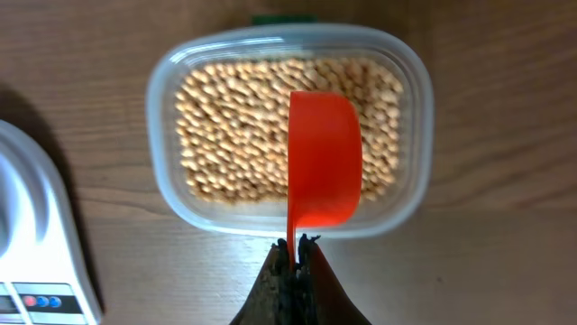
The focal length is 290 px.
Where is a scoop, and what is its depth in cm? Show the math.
Position in the image: (325, 149)
Edge pixels: (288, 178), (360, 178)
Apparent size = 360 − 288 = 72 px
Physical size ≈ 2.6 cm
Depth = focal length × physical size ÷ apparent size = 290 × 2.6 ÷ 72 = 10.5 cm
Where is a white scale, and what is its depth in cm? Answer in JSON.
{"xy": [47, 292], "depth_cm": 28.2}
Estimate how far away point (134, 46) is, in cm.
23.5
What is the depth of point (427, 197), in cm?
23.4
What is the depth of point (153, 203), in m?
0.266
